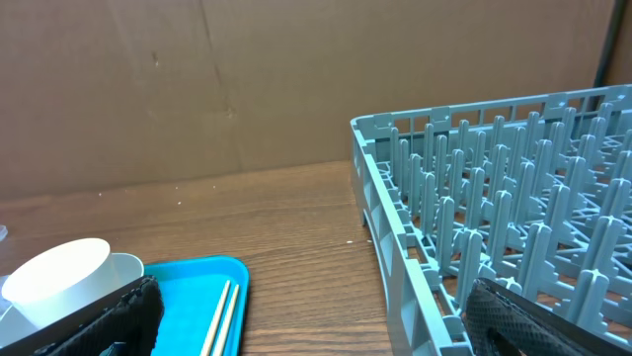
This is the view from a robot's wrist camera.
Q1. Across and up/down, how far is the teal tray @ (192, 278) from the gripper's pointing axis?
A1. Move 0.145 m left and 0.194 m down.

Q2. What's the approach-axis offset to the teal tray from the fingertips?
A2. The teal tray: 0.220 m.

